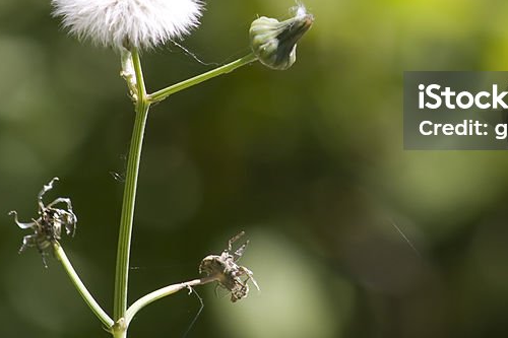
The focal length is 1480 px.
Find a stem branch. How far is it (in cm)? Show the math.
Pixel: (130, 192)
Opposite edges: (124, 325), (138, 52)
Size in the image = √((138 − 124)² + (325 − 52)²) = 273 px
Real size ≈ 5.3 cm
Distance from the camera = focal length × real size ÷ size in the image = 1480 × 5.3 ÷ 273 = 28.7 cm
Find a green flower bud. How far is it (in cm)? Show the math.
Pixel: (278, 38)
Opposite edges: (257, 56), (308, 12)
Size in the image = √((308 − 257)² + (56 − 12)²) = 67 px
Real size ≈ 1.4 cm
Distance from the camera = focal length × real size ÷ size in the image = 1480 × 1.4 ÷ 67 = 30.9 cm
